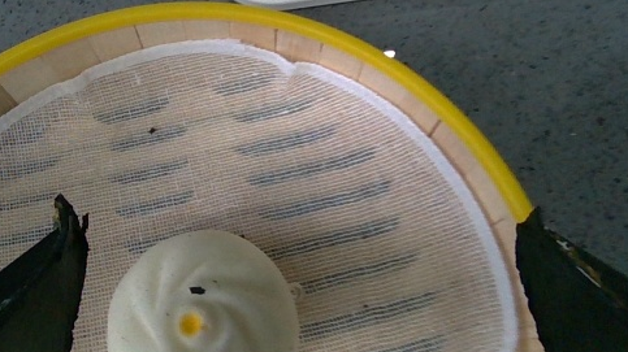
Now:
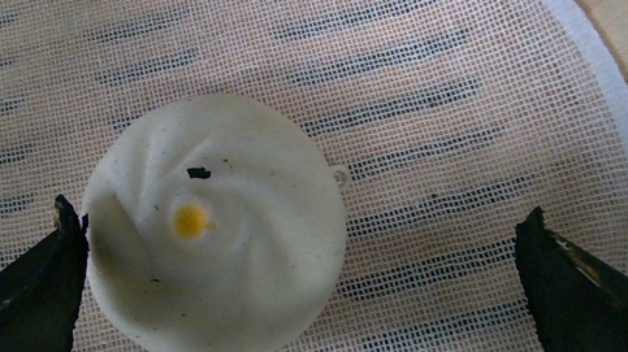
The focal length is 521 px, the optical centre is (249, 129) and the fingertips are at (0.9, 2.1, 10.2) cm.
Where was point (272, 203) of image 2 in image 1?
[247, 312]
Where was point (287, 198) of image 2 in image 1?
[258, 308]
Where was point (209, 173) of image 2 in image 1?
[204, 290]
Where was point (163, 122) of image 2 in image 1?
[171, 252]
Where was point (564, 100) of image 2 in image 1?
[455, 236]
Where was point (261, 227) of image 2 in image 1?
[239, 329]
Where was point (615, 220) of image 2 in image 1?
[491, 325]
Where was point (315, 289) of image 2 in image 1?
out of view
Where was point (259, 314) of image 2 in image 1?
out of view
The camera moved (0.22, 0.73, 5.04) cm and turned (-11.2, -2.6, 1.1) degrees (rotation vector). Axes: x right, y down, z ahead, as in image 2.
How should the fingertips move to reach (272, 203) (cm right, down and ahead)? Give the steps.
Same point in image 1: (247, 312)
Lens distortion: small
Corrected for the turn = (247, 312) rotated by (11.2, 2.6, -1.1) degrees = (273, 204)
Shift in x = 273 − 272 = 1 px, too small to triangulate
Depth ≈ 9.3 cm
Right of the camera = (x − centre x) × depth / focal length = (272 − 249) × 9.3 / 521 = 0.4 cm
Down from the camera = (y − centre y) × depth / focal length = (203 − 129) × 9.3 / 521 = 1.3 cm
Offset = (right, down, depth) − fingertips = (0.4, 1.3, 9.3) − (0.9, 2.1, 10.2) = (-0.5, -0.8, -0.9) cm
Is that point where the fingertips would close? maybe
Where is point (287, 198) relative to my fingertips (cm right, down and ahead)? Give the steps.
Same point in image 1: (258, 308)
Lens distortion: small
Corrected for the turn = (258, 308) rotated by (11.2, 2.6, -1.1) degrees = (283, 200)
Shift in x = 283 − 287 = -4 px, too small to triangulate
Depth ≈ 9.4 cm
Right of the camera = (x − centre x) × depth / focal length = (287 − 249) × 9.4 / 521 = 0.7 cm
Down from the camera = (y − centre y) × depth / focal length = (198 − 129) × 9.4 / 521 = 1.2 cm
Offset = (right, down, depth) − fingertips = (0.7, 1.2, 9.4) − (0.9, 2.1, 10.2) = (-0.2, -0.9, -0.8) cm
Is that point where the fingertips would close? maybe
